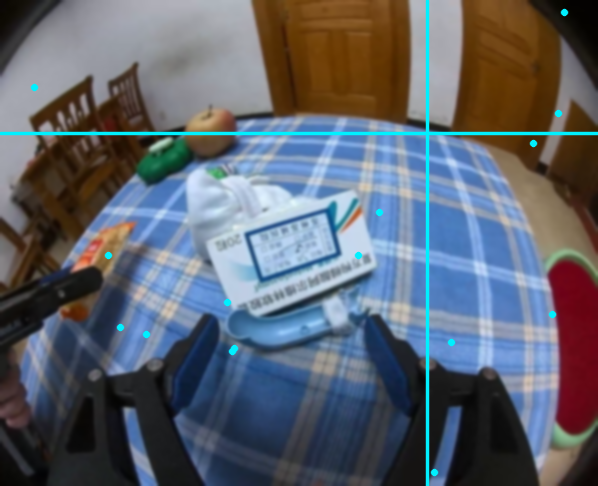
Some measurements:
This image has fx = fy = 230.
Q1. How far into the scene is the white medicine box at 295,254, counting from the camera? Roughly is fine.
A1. 123 mm

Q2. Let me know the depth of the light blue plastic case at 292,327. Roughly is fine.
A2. 124 mm

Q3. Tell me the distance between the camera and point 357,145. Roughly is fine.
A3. 246 mm

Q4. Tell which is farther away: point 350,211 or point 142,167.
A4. point 142,167

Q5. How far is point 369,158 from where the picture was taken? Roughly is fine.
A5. 226 mm

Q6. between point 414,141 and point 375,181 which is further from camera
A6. point 414,141

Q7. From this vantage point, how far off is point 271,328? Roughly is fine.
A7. 123 mm

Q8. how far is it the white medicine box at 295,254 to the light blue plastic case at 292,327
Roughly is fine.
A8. 40 mm

